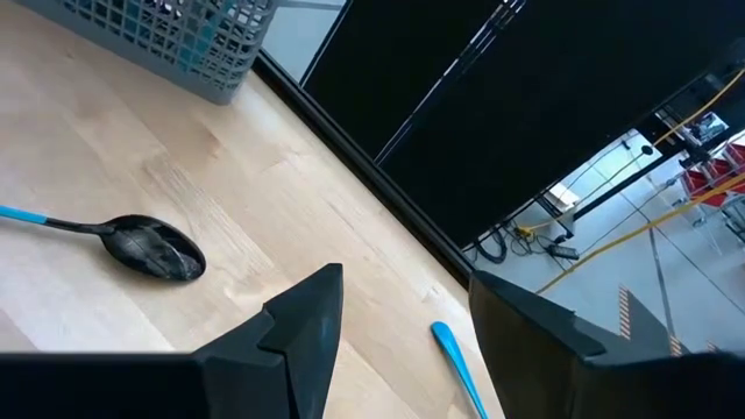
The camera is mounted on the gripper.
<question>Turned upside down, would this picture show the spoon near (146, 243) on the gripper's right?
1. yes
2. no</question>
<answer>1</answer>
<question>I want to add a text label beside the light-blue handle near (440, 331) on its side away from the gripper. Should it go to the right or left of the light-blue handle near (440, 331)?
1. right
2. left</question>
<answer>1</answer>
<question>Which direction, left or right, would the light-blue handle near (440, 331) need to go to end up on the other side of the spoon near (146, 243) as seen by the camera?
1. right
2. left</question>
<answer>2</answer>
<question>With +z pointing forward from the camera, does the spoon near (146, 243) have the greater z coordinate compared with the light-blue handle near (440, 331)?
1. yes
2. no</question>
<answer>2</answer>
